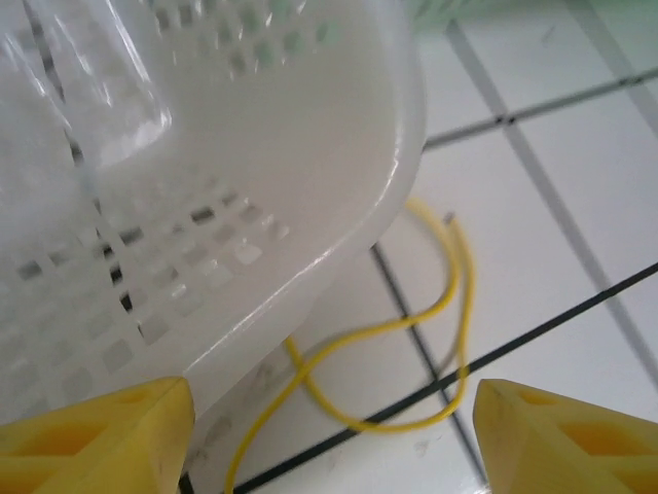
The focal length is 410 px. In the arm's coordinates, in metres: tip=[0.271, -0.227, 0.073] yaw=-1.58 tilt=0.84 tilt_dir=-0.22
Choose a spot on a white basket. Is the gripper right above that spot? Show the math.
White basket: at (206, 153)
Spot straight below the gripper: (293, 398)
Gap right in the image ~ -0.041 m
Gap up in the image ~ 0.093 m
Image right, in the arm's axes = (cos(yaw), sin(yaw)) = (cos(-1.58), sin(-1.58)) = (-0.009, -1.000)
Image up, in the arm's axes = (-sin(yaw), cos(yaw)) = (1.000, -0.009)
Move = gap right * image right + gap up * image up = -0.041 * (-0.009, -1.000) + 0.093 * (1.000, -0.009) = (0.093, 0.040) m
Goal = tip + move = (0.271, -0.227) + (0.093, 0.040) = (0.364, -0.187) m
Length of the move = sqrt(0.093**2 + 0.040**2) = 0.101 m
Lined up (within 0.02 m)? 0.101 >= 0.02, so no
